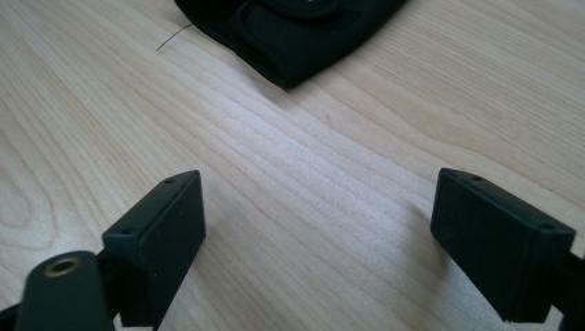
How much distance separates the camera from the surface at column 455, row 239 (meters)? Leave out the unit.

0.08

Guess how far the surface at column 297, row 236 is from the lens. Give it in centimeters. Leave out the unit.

10

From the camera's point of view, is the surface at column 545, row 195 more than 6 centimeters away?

yep

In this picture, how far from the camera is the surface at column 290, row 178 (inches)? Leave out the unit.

4

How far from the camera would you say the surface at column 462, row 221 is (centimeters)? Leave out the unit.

8

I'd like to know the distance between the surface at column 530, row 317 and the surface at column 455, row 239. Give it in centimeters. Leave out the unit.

2

